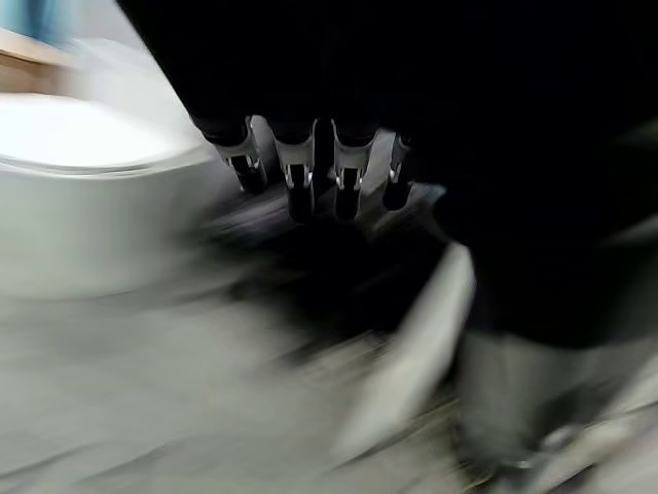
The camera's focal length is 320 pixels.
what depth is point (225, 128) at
It's about 9.5 centimeters away.

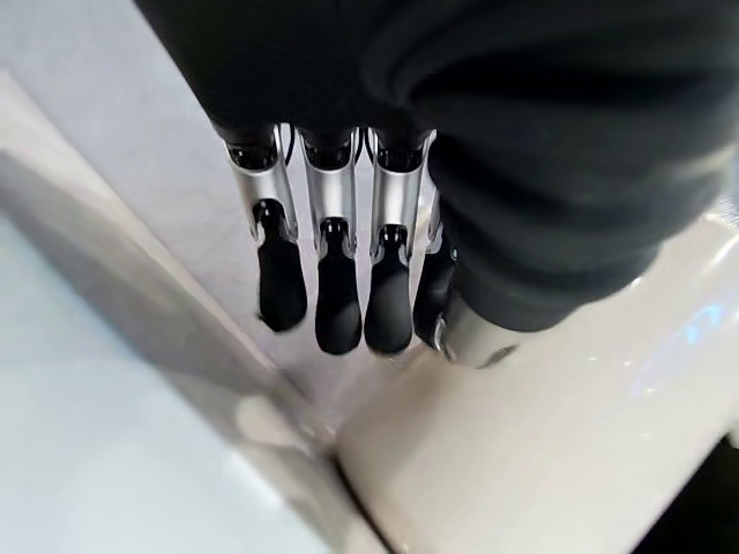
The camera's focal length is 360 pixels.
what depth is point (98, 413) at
It's about 6.1 centimeters away.

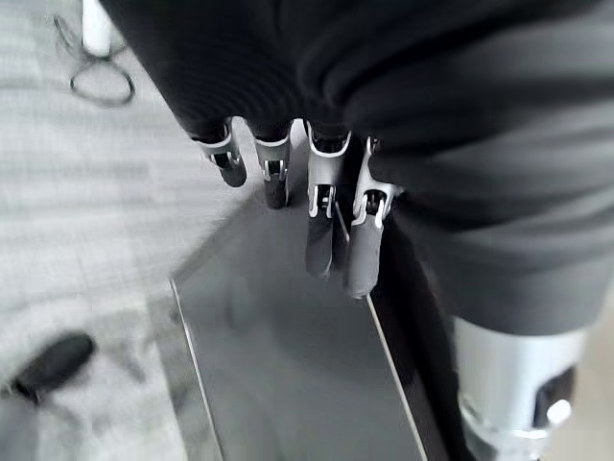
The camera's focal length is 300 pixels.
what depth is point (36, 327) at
It's about 52.9 centimeters away.

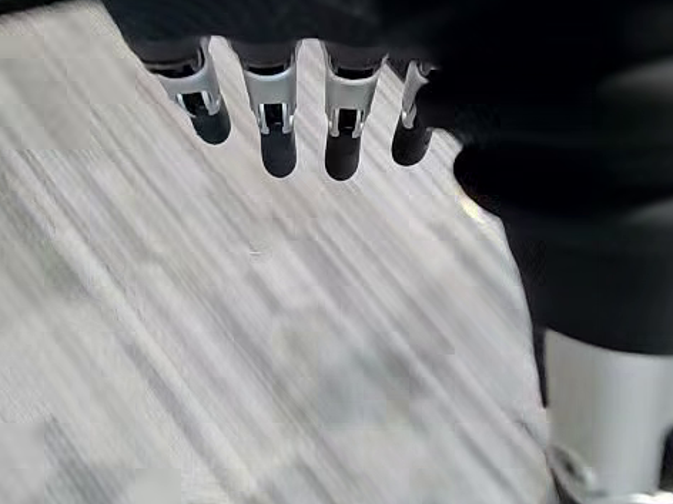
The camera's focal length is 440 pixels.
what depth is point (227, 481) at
It's about 58.1 centimeters away.

